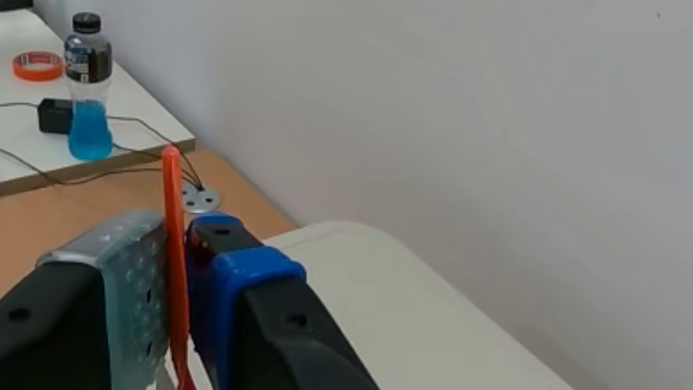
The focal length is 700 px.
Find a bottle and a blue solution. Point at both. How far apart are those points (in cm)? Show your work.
Bottle: pixel (87, 48), depth: about 96.3 cm
Blue solution: pixel (91, 142), depth: about 106.7 cm
Offset across the image: about 12.0 cm
Depth offset = 106.7 - 96.3 = 10.4 cm
Total distance = sqrt(offset across the image^2 + depth offset^2) = sqrt(12.0^2 + 10.4^2) = 15.9 cm
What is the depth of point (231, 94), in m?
1.074
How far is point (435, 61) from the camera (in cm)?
73.2
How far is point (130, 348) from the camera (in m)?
0.112
